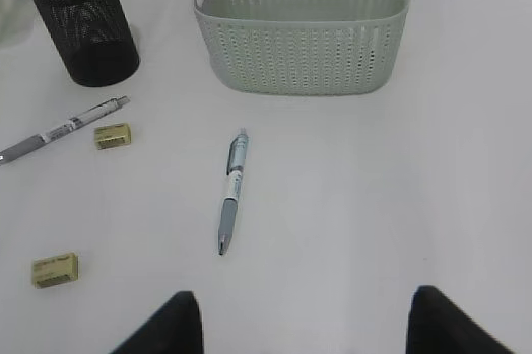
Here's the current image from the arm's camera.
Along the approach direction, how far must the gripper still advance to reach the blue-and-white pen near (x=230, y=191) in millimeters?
304

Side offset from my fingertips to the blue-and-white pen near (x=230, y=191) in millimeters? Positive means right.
-60

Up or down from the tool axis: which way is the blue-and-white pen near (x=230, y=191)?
down

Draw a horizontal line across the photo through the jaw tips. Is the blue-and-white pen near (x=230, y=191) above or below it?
above

